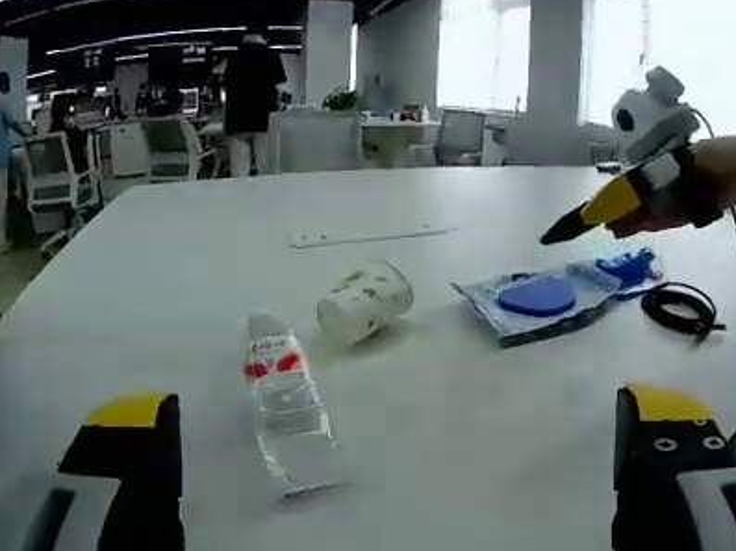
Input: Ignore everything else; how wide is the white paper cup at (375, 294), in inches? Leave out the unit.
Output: 2.3
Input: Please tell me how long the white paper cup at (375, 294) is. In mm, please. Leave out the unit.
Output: 98
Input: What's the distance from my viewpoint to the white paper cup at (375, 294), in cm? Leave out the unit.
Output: 37.1
